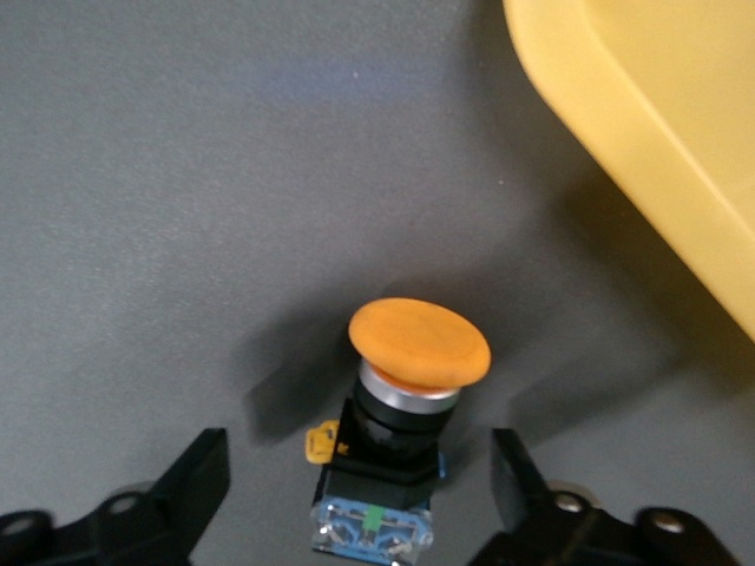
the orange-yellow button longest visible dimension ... 0.04 meters
